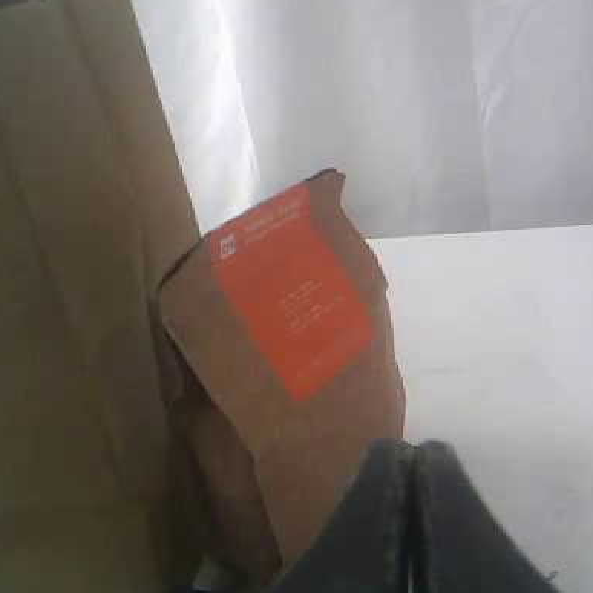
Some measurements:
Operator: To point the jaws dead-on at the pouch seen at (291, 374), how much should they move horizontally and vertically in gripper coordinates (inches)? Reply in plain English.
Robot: The in-plane displacement from the gripper axis to the pouch seen at (291, 374) amounts to 2.0 in to the left and 3.0 in down.
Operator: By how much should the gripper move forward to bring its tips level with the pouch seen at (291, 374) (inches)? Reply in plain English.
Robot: Only counting the approach direction, the pouch seen at (291, 374) is forward of the fingertip plane by 7.9 in.
